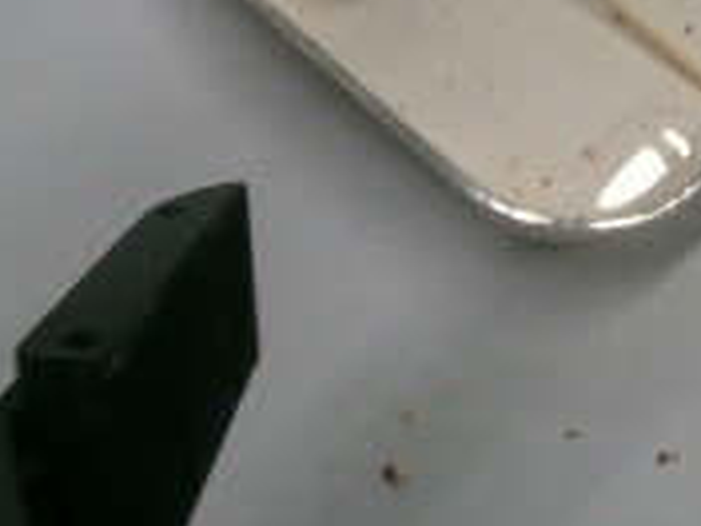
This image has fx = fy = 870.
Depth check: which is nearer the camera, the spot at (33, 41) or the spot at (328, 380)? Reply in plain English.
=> Out of the spot at (33, 41) and the spot at (328, 380), closest to the camera is the spot at (328, 380).
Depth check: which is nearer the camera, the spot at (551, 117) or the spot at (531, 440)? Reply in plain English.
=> Out of the spot at (551, 117) and the spot at (531, 440), closest to the camera is the spot at (531, 440).
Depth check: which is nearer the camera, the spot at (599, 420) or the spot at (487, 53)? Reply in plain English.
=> Out of the spot at (599, 420) and the spot at (487, 53), closest to the camera is the spot at (599, 420).
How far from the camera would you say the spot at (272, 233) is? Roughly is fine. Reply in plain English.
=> The spot at (272, 233) is at a depth of 7 inches.
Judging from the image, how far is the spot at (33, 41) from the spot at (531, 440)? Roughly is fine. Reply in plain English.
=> The straight-line distance between the spot at (33, 41) and the spot at (531, 440) is 5 inches.
